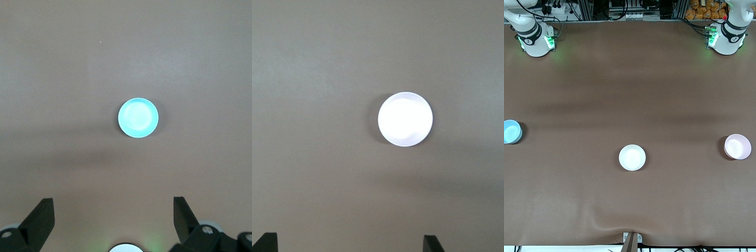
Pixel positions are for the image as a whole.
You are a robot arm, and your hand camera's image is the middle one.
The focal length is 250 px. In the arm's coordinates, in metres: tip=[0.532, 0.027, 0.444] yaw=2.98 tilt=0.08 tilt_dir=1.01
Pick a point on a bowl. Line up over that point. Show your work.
Bowl: pixel (405, 119)
Where the gripper would land: (367, 151)
Error right in the image ≈ 0.089 m
Error up in the image ≈ 0.076 m
Image right, in the arm's axes = (cos(yaw), sin(yaw)) = (cos(2.98), sin(2.98)) = (-0.987, 0.161)
Image up, in the arm's axes = (-sin(yaw), cos(yaw)) = (-0.161, -0.987)
Move = error right × image right + error up × image up = 0.089 × (-0.987, 0.161) + 0.076 × (-0.161, -0.987) = (-0.100, -0.061) m
Goal = tip + move = (0.532, 0.027) + (-0.100, -0.061) = (0.432, -0.034) m
Distance to move = √((-0.100)² + (-0.061)²) = 0.117 m
Lined up already (within 0.02 m)? 0.117 ≥ 0.02, so no
